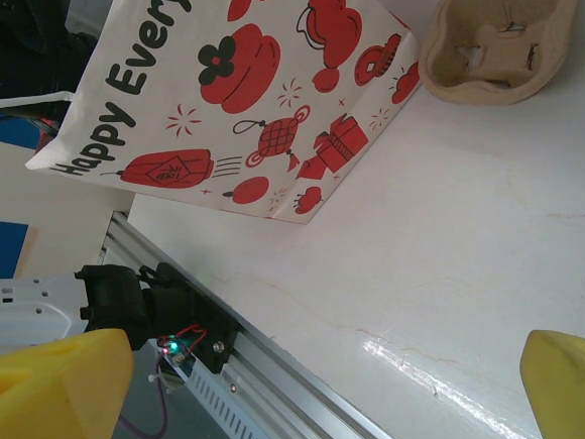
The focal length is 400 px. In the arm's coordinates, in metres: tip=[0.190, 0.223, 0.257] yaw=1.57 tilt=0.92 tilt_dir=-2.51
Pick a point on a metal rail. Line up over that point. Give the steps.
Metal rail: pixel (293, 391)
Where the gripper would land: (535, 319)
Error right in the image ≈ -0.234 m
Error up in the image ≈ -0.080 m
Image right, in the arm's axes = (cos(yaw), sin(yaw)) = (cos(1.57), sin(1.57)) = (0.001, 1.000)
Image up, in the arm's axes = (-sin(yaw), cos(yaw)) = (-1.000, 0.001)
Move = error right × image right + error up × image up = -0.234 × (0.001, 1.000) + (-0.080) × (-1.000, 0.001) = (0.080, -0.234) m
New position = tip + move = (0.190, 0.223) + (0.080, -0.234) = (0.270, -0.011) m
Length of the move = √(0.080² + (-0.234)²) = 0.247 m
Lined up before the move (within 0.02 m)? 0.247 ≥ 0.02, so no
